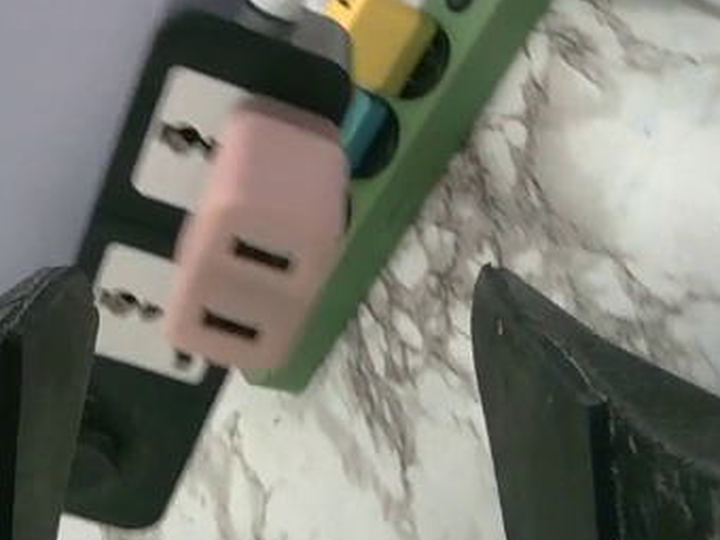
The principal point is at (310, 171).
xyz of the green power strip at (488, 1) relative to the camera, in inches, axes x right, y down, z forward.

[3.1, -3.0, 16.2]

